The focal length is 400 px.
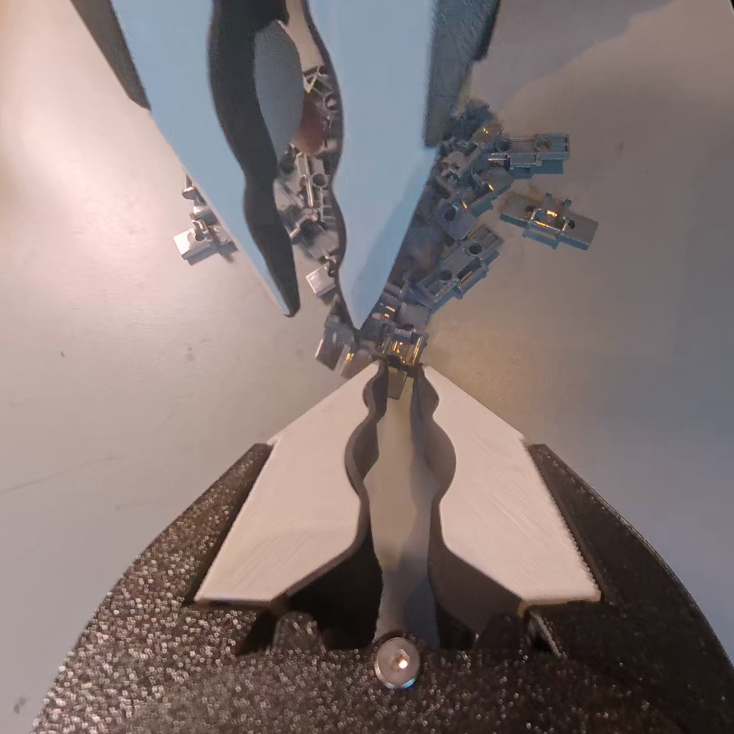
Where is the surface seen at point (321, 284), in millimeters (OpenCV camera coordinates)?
(-17, -32, 169)

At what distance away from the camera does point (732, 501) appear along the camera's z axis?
0.125m

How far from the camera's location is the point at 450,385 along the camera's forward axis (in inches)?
4.69

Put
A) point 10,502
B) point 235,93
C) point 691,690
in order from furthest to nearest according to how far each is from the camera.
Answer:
point 10,502, point 235,93, point 691,690

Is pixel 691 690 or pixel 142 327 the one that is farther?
pixel 142 327

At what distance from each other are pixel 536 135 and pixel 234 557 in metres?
0.189

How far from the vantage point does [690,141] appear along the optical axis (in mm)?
167

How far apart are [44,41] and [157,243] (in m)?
0.127

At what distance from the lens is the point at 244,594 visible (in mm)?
63

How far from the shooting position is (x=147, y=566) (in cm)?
6.9

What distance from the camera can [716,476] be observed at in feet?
0.421

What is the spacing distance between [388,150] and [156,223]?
134mm

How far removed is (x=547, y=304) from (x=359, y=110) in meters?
0.102

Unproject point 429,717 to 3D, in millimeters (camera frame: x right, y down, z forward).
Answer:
(7, 42, 42)

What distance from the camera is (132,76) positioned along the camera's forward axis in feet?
0.344

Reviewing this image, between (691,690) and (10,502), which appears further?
(10,502)

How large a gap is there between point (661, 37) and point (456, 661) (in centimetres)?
26.0

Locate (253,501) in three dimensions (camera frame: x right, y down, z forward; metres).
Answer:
(-0.022, 0.028, 0.081)

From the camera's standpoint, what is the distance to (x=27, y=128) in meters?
0.215

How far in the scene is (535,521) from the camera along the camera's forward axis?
71 millimetres

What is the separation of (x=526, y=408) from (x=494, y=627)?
0.343 ft

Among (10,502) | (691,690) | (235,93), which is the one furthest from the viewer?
(10,502)
